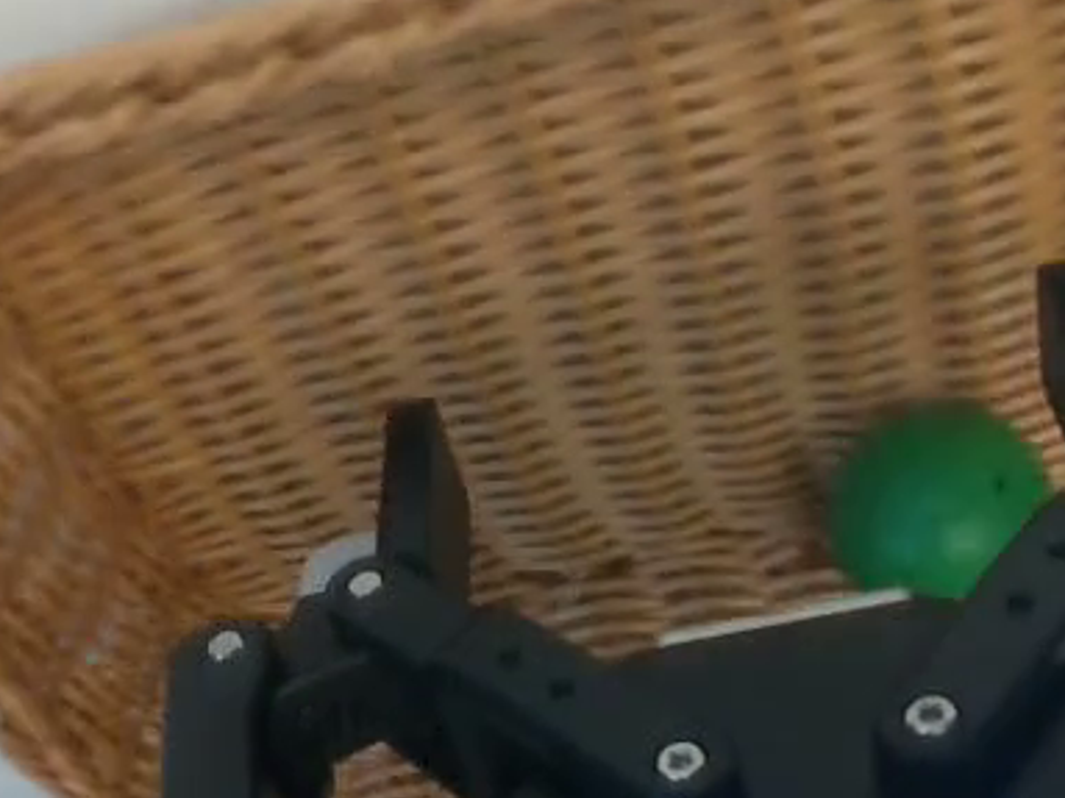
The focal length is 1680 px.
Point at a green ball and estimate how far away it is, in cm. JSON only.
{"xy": [935, 490], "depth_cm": 32.2}
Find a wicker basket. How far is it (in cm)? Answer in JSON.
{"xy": [663, 187], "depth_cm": 31.6}
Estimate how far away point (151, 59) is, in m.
0.251
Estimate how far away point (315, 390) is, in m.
0.347
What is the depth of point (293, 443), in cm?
35.7
